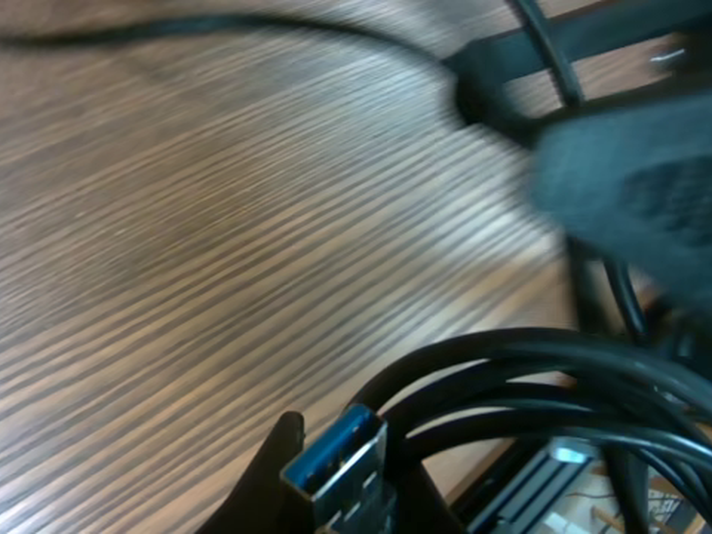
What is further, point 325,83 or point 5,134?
point 325,83

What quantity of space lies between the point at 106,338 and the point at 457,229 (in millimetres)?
185

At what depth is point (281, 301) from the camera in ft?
0.724

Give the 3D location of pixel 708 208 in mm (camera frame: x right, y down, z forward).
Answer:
(52, -9, 73)

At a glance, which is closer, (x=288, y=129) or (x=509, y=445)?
(x=288, y=129)

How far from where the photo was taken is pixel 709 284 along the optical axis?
78 mm

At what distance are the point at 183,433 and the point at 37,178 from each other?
117mm

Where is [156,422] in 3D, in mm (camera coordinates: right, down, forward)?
(-84, 65, 198)

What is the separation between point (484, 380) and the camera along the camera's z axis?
0.322ft

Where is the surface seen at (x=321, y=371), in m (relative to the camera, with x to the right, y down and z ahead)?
(-0.018, 0.052, 0.239)

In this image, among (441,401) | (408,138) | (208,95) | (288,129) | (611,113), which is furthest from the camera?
(408,138)

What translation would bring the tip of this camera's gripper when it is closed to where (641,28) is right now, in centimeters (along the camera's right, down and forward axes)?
(7.0, -8.9, 1.8)

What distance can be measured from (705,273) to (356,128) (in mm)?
173

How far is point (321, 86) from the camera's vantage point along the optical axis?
0.703 feet

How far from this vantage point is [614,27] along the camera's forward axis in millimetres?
113

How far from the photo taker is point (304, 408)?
0.237 m

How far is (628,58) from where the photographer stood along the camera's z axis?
1.106ft

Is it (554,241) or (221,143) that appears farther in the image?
(554,241)

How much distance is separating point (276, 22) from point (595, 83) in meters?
0.228

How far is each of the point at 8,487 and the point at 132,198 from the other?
116 millimetres

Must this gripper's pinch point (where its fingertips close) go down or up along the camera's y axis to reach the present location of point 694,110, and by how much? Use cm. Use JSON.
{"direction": "up", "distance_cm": 5.5}

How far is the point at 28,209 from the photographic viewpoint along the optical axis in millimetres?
162

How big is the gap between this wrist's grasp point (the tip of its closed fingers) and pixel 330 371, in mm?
148

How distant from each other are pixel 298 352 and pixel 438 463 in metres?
0.132

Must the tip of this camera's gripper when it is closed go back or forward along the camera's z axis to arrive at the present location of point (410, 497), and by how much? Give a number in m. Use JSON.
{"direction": "back", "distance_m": 0.032}

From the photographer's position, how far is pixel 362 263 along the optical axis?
9.53 inches

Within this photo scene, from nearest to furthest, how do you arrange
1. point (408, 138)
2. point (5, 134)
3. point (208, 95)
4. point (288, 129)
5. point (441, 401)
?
point (441, 401) < point (5, 134) < point (208, 95) < point (288, 129) < point (408, 138)
